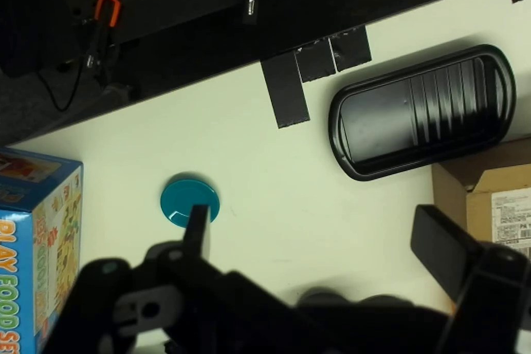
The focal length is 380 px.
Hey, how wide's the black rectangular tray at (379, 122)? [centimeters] Maybe 15.1 centimeters.
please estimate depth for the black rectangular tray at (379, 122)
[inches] 22.2 inches from the camera.
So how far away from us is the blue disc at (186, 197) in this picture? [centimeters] I'd estimate 62.5 centimeters.
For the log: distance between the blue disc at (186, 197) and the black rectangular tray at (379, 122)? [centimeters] 32.4 centimeters or so.
